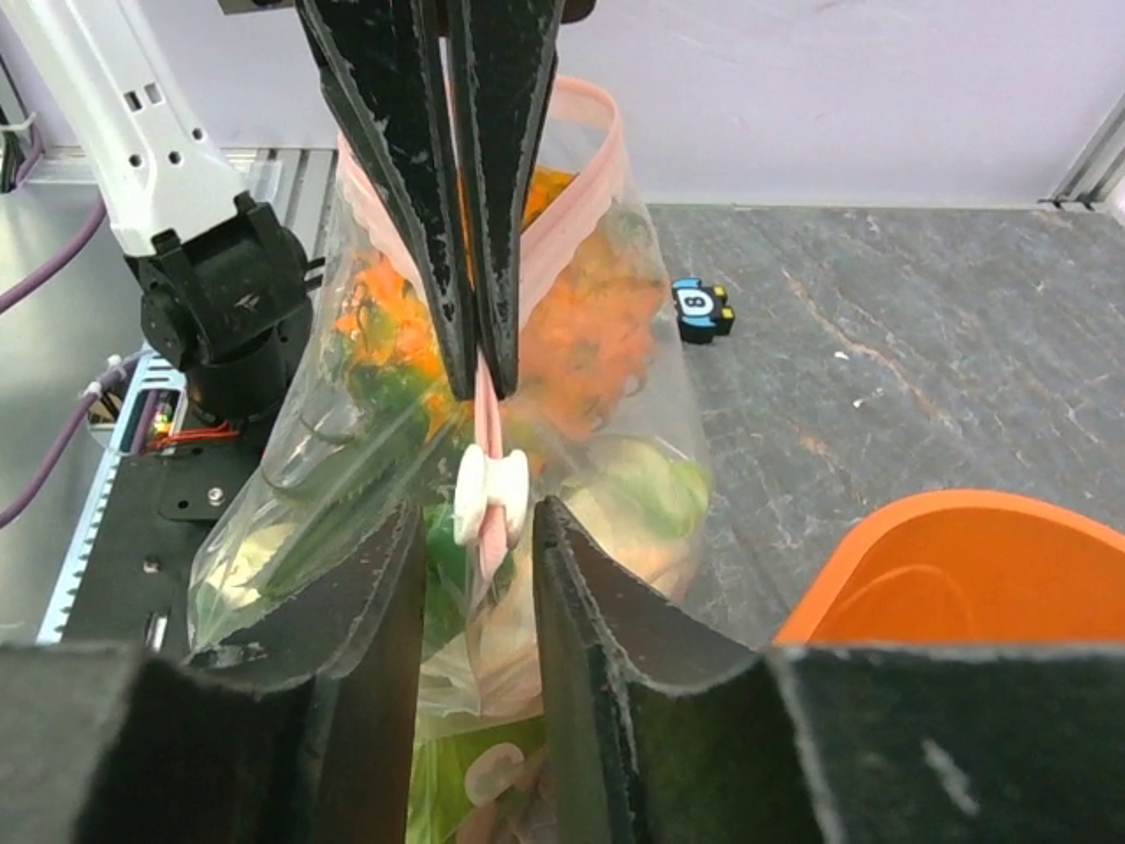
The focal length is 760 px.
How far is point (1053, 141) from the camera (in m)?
0.721
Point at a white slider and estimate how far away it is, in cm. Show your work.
Pixel: (493, 482)
Edge pixels: (454, 494), (529, 494)
Span in pixels = 529 - 454 = 75 px
True span ≈ 1.2 cm
Depth = focal length × true span / span in pixels = 760 × 1.2 / 75 = 12.2 cm
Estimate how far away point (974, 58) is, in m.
0.658
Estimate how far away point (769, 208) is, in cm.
68.0
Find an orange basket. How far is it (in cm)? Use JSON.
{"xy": [974, 567], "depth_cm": 29.8}
